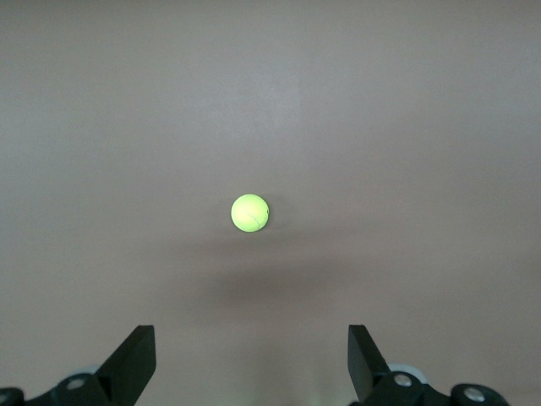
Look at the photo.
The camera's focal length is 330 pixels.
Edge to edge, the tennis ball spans 2.5 inches.
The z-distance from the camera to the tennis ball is 21.6 inches.
